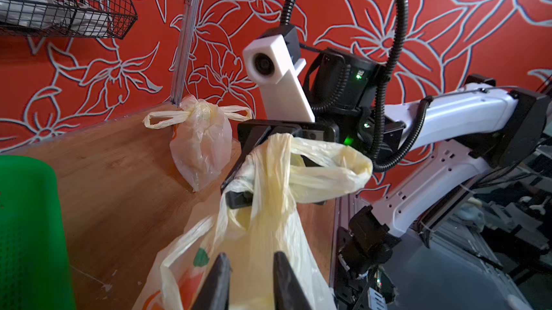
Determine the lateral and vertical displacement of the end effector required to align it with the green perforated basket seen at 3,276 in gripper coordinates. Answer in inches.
Move 12 inches to the left and 7 inches down.
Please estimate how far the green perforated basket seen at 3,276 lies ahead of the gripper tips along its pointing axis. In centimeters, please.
11 centimeters forward.
